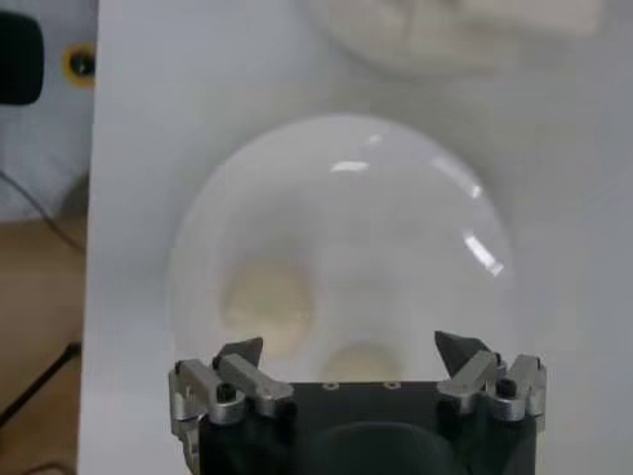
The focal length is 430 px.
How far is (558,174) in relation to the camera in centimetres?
42.6

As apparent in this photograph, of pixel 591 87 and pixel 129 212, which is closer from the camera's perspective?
pixel 129 212

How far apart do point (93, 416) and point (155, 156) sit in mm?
230

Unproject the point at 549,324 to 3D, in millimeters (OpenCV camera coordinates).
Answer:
(240, 89, 424)

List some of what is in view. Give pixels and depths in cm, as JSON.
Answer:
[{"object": "tabletop", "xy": [134, 155], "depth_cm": 37.3}, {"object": "white plate", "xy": [342, 181], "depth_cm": 39.0}]

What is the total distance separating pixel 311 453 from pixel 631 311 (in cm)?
45.7

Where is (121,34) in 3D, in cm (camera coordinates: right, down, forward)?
(-16.8, -17.5, 37.3)

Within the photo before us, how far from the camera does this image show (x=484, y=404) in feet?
0.498

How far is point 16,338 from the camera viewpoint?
101.8 centimetres

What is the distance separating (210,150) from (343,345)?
21.4cm

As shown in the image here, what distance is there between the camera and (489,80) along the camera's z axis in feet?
1.371

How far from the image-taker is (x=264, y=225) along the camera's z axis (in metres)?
0.382

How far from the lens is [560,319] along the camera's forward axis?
1.396ft

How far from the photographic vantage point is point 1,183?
817 millimetres

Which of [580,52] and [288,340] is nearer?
[288,340]

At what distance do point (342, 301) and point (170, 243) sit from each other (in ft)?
0.530

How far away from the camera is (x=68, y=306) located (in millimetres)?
1032

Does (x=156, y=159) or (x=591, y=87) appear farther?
(x=591, y=87)
